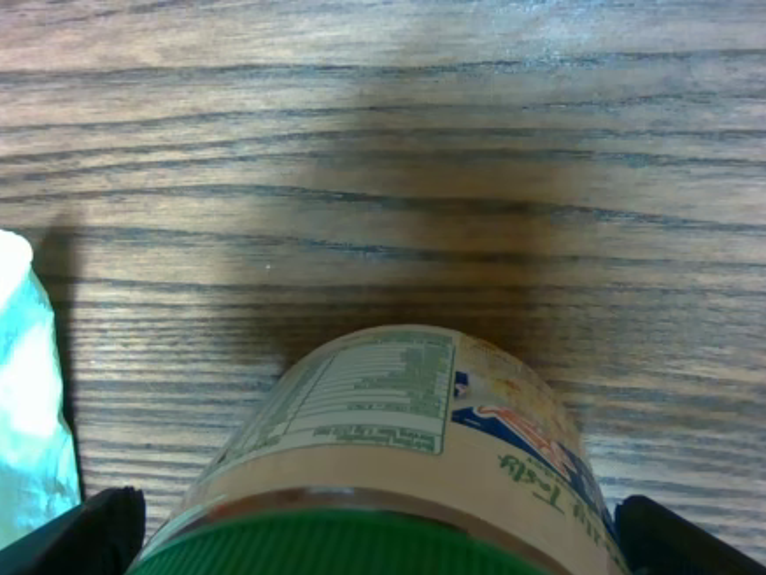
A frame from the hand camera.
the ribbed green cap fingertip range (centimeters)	4.2
